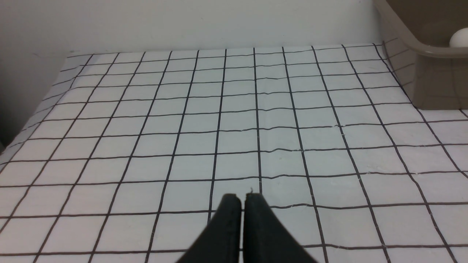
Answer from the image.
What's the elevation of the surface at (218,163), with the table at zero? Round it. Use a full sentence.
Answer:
Relative to the table, the height of the surface at (218,163) is 0 cm.
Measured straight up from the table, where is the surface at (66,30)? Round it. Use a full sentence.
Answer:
Measured up from the table, the surface at (66,30) is at 4 cm.
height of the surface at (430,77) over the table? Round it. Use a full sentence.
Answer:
Relative to the table, the height of the surface at (430,77) is 5 cm.
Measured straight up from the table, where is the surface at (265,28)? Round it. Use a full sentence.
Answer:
The surface at (265,28) is 3 cm above the table.
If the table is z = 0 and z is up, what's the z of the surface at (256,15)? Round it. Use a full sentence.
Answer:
Measured up from the table, the surface at (256,15) is at 5 cm.
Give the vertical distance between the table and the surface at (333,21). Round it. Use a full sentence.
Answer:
The surface at (333,21) is 4 cm above the table.
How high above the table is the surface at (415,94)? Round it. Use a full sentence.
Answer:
Measured up from the table, the surface at (415,94) is at 2 cm.
